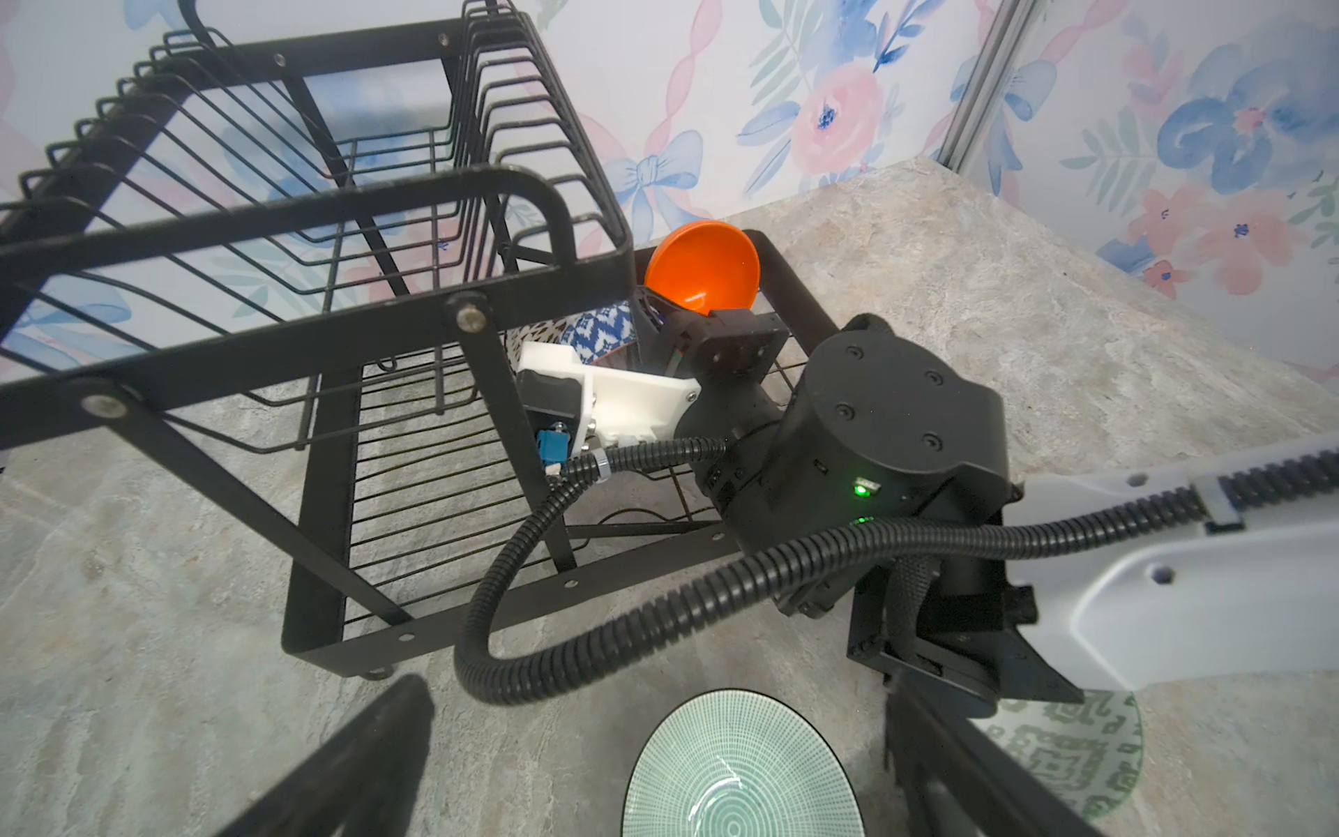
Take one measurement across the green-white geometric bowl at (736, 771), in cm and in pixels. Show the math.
True span ≈ 10.3 cm
Edge pixels: (637, 763), (839, 763)
Span in the image = 839 − 637 = 202 px
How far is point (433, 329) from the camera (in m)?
0.140
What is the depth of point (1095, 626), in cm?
15.2
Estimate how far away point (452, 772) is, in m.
0.278
